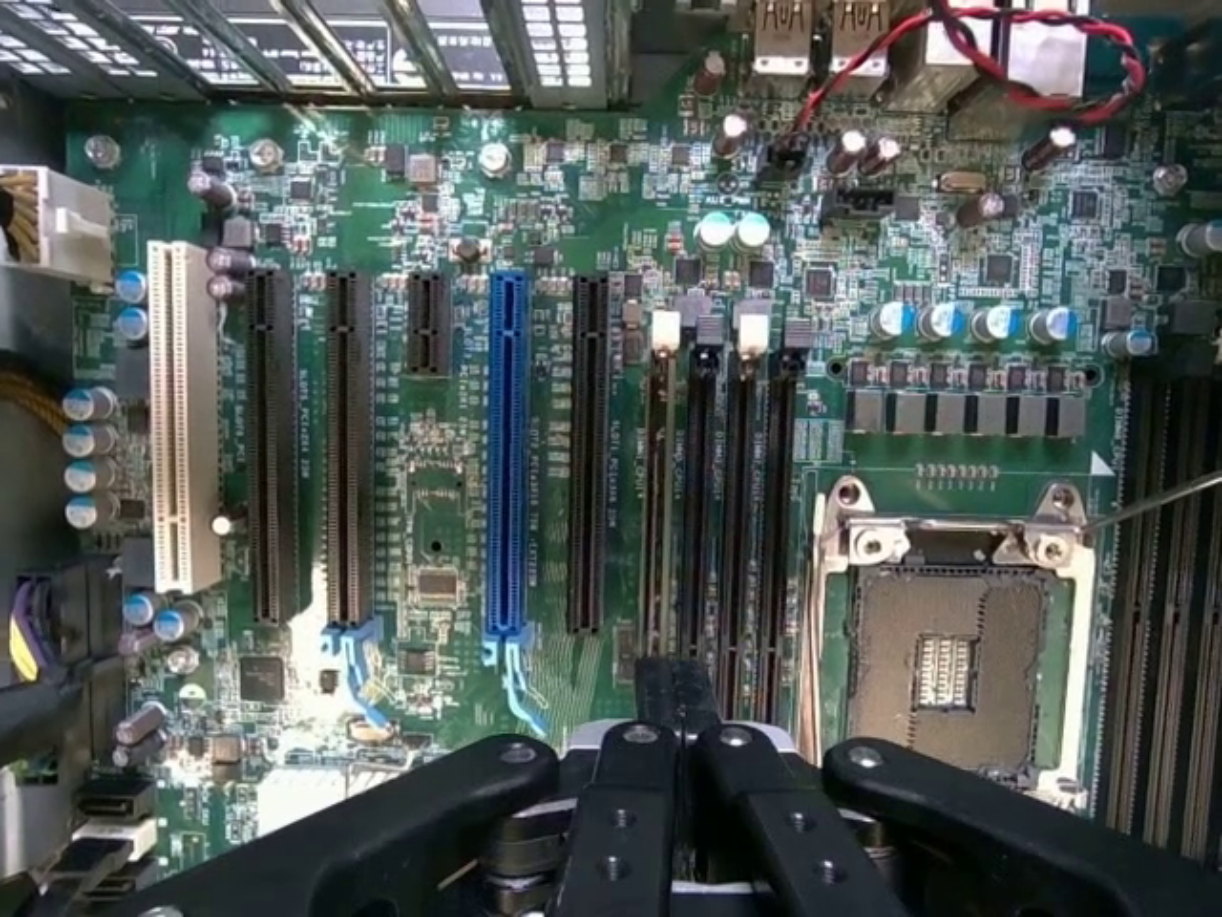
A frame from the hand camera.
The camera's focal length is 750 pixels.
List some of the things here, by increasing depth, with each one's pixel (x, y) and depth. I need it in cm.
1. silver cylindrical capacitor: [1056, 142]; 17.5 cm
2. silver cylindrical capacitor: [850, 146]; 17.6 cm
3. silver cylindrical capacitor: [732, 132]; 17.6 cm
4. silver cylindrical capacitor: [988, 207]; 17.6 cm
5. white PCI slot: [182, 314]; 17.6 cm
6. silver cylindrical capacitor: [881, 153]; 17.7 cm
7. silver cylindrical capacitor: [203, 186]; 17.7 cm
8. black RAM slot: [428, 300]; 18.3 cm
9. silver cylindrical capacitor: [993, 323]; 18.3 cm
10. blue PCIe slot: [508, 310]; 18.3 cm
11. silver cylindrical capacitor: [1049, 325]; 18.3 cm
12. black PCIe slot: [590, 295]; 18.4 cm
13. silver cylindrical capacitor: [1201, 239]; 18.4 cm
14. silver cylindrical capacitor: [1138, 342]; 18.4 cm
15. black RAM slot: [272, 396]; 18.5 cm
16. black PCIe slot: [741, 371]; 18.5 cm
17. black PCIe slot: [348, 499]; 18.9 cm
18. black PCIe slot: [697, 472]; 19.1 cm
19. silver cylindrical capacitor: [142, 723]; 19.3 cm
20. black PCIe slot: [774, 553]; 19.4 cm

